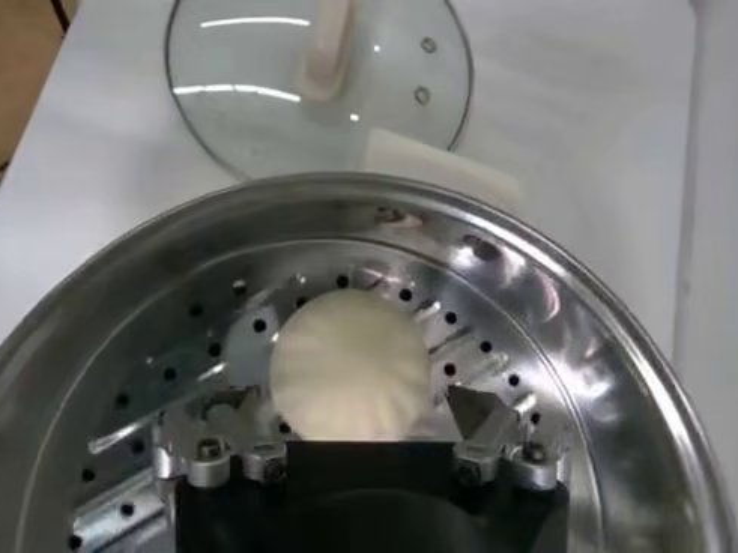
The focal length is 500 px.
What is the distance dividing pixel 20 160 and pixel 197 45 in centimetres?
18.2

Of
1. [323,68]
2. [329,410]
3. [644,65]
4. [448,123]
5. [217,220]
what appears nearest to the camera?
[217,220]

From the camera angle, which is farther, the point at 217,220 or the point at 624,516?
the point at 624,516

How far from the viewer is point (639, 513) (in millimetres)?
224

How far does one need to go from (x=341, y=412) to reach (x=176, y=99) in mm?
338

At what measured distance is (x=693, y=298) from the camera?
0.480 meters

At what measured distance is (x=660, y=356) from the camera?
217 millimetres

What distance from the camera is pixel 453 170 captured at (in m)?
0.242

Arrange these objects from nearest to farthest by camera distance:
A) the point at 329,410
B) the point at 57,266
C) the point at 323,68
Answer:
the point at 329,410 < the point at 57,266 < the point at 323,68

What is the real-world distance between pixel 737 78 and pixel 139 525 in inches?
24.36

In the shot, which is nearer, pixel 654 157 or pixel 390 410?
pixel 390 410

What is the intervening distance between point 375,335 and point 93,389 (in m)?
0.135

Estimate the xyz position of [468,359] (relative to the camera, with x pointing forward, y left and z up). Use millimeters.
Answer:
(273, -53, -45)

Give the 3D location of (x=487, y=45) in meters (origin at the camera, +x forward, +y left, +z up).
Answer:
(0.510, -0.118, 0.231)

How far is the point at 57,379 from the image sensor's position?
0.655 feet

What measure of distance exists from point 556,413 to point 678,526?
7.0cm

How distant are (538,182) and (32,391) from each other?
17.29 inches

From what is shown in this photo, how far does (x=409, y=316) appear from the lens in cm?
27.4

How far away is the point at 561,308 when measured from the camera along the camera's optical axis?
0.778ft

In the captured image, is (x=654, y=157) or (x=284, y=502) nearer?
(x=284, y=502)

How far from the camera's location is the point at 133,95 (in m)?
0.423

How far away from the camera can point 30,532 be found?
200 mm

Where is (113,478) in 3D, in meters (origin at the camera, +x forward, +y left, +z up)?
(0.221, 0.119, -0.094)
